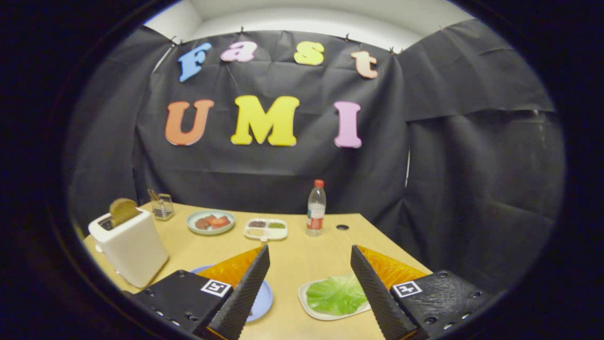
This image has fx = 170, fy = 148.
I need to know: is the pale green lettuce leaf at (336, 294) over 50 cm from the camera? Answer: No.
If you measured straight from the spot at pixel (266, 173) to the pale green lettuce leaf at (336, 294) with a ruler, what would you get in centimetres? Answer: 73.4
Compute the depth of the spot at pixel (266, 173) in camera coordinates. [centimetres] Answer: 88.4
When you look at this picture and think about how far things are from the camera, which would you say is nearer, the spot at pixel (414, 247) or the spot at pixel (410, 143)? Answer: spot at pixel (414, 247)
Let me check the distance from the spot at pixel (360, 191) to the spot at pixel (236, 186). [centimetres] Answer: 70.2
